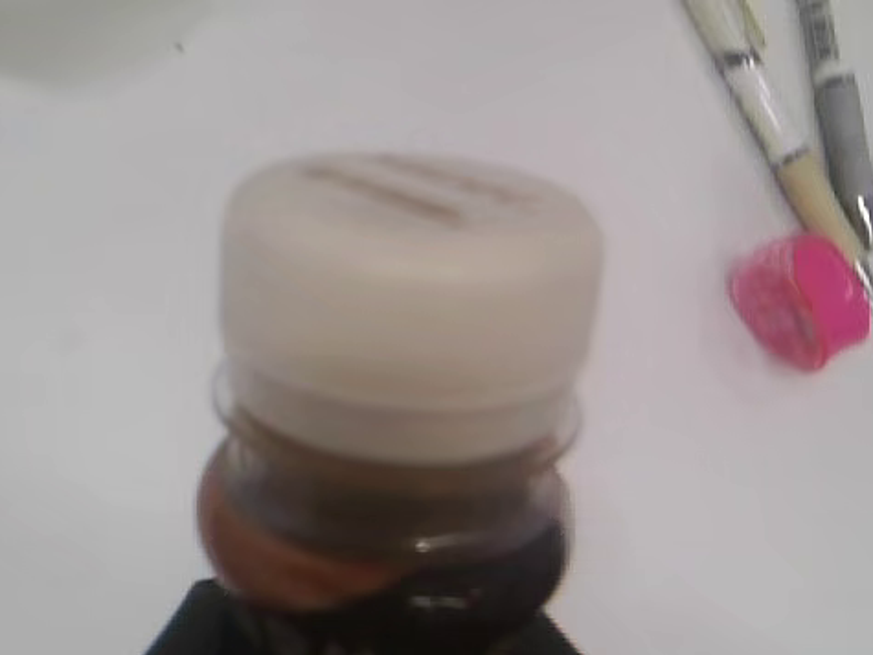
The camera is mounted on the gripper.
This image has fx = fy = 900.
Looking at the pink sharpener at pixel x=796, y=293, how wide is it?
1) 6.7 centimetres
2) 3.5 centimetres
2)
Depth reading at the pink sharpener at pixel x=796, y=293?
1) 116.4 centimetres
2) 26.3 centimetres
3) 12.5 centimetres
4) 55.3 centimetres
2)
